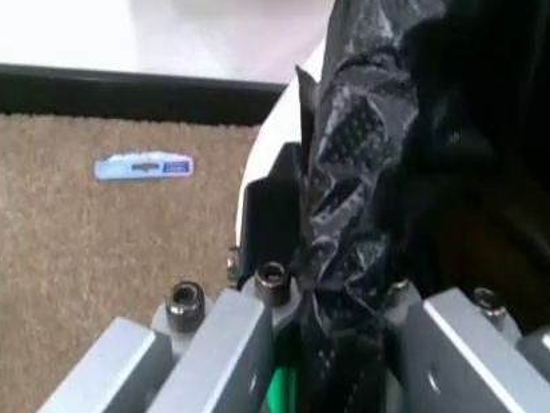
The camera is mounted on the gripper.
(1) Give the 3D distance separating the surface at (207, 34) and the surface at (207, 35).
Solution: 0.2 centimetres.
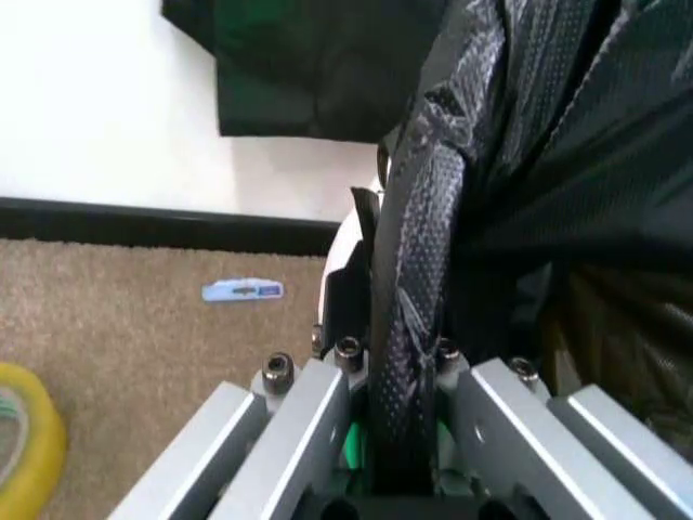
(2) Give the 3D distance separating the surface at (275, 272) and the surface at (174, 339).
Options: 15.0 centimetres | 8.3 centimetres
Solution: 15.0 centimetres
